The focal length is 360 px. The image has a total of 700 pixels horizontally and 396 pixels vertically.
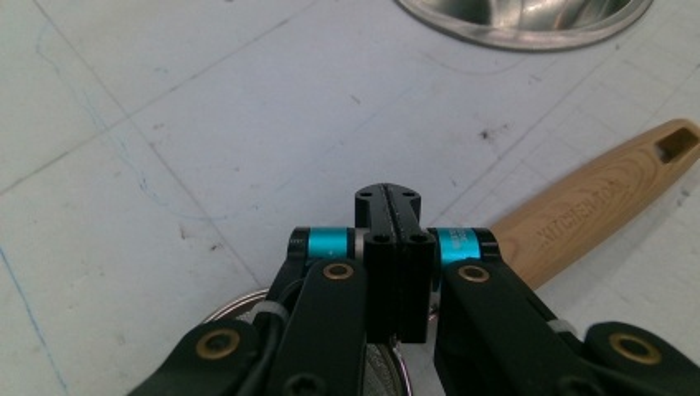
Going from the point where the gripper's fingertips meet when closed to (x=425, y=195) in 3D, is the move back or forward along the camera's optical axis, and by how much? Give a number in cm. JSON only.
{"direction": "forward", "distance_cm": 2.1}

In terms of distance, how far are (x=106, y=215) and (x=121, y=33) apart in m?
0.107

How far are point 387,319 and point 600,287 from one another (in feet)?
0.276

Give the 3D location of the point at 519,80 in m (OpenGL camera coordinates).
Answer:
(0.077, 0.053, -0.160)

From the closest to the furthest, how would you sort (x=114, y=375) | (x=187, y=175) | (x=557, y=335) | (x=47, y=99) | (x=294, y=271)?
(x=557, y=335), (x=294, y=271), (x=114, y=375), (x=187, y=175), (x=47, y=99)

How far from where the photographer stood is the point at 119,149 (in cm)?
14.7

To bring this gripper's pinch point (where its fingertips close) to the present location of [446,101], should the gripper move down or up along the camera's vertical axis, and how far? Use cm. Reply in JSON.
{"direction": "up", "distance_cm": 4.8}

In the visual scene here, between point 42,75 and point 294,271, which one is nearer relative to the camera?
point 294,271

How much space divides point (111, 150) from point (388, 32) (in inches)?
5.41

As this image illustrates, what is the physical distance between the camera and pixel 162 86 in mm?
164

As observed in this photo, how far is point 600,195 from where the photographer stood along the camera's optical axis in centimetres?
11.4

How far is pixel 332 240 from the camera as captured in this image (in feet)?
0.257

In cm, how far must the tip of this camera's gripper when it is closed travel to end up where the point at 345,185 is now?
2.9

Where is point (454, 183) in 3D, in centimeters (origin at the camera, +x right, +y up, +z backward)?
(4.0, 0.5, -13.5)

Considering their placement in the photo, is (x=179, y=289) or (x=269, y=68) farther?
(x=269, y=68)

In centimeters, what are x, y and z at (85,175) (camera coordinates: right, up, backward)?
(-10.5, 0.9, -14.2)

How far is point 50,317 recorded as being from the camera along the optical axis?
0.116 m

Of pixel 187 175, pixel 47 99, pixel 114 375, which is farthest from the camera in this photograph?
pixel 47 99

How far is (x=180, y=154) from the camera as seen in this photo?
0.477ft

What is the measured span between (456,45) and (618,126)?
7.8 centimetres

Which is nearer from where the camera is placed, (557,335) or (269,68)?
(557,335)

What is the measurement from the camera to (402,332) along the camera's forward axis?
7.5cm

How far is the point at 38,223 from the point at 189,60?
0.308 ft

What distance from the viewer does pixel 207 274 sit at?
0.121m

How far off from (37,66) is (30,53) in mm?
12

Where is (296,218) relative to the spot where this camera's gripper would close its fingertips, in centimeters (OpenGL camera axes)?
(-3.0, -0.1, -1.8)

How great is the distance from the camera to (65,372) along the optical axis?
10.8 centimetres
